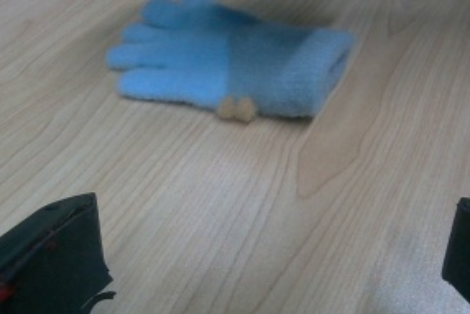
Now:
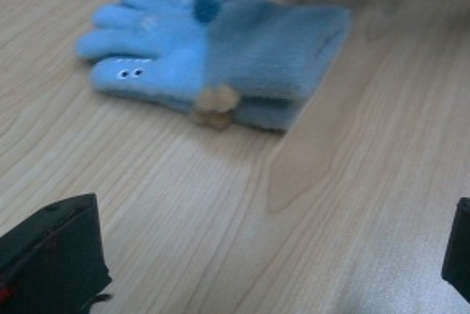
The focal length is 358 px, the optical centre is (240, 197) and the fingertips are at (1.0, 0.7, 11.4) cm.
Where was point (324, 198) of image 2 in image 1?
[354, 181]
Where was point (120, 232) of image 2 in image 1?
[152, 221]
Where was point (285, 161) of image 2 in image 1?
[312, 148]
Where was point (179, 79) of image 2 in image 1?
[203, 88]
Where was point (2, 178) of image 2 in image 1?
[38, 174]
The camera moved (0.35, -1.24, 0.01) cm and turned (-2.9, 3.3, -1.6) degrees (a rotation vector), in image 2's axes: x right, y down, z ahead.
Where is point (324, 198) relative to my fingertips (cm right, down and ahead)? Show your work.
Match in image 1: (354, 181)
Lens distortion: small
With the camera's turn undone = (354, 181) rotated by (2.9, -3.3, 1.6) degrees = (333, 166)
Parallax in y = 166 - 198 = -32 px
Pixels from centre = 166 - 197 = -31 px
Depth = (focal length · move down - pixels from centre · move ahead) / parallax = (358 · (-1.24) - (-31) · 0.01) / (-32) = (-443.92 - (-0.31)) / (-32) = -443.61 / (-32) = 13.9 cm
Right of the camera = (x - centre x) · depth / focal length = (324 - 240) · 13.9 / 358 = 3.3 cm
Down from the camera = (y - centre y) · depth / focal length = (198 - 197) · 13.9 / 358 = 0.0 cm
Offset = (right, down, depth) - fingertips = (3.3, 0.0, 13.9) - (1.0, 0.7, 11.4) = (2.3, -0.7, 2.5) cm
Between the fingers? no
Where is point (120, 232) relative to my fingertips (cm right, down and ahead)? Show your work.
Match in image 1: (152, 221)
Lens distortion: small
With the camera's turn undone = (152, 221) rotated by (2.9, -3.3, 1.6) degrees = (130, 200)
Parallax in y = 200 - 232 = -32 px
Pixels from centre = 200 - 197 = 3 px
Depth = (focal length · move down - pixels from centre · move ahead) / parallax = (358 · (-1.24) - 3 · 0.01) / (-32) = (-443.92 - 0.03) / (-32) = -443.95 / (-32) = 13.9 cm
Right of the camera = (x - centre x) · depth / focal length = (120 - 240) · 13.9 / 358 = -4.7 cm
Down from the camera = (y - centre y) · depth / focal length = (232 - 197) · 13.9 / 358 = 1.4 cm
Offset = (right, down, depth) - fingertips = (-4.7, 1.4, 13.9) - (1.0, 0.7, 11.4) = (-5.7, 0.7, 2.5) cm
Between the fingers? no
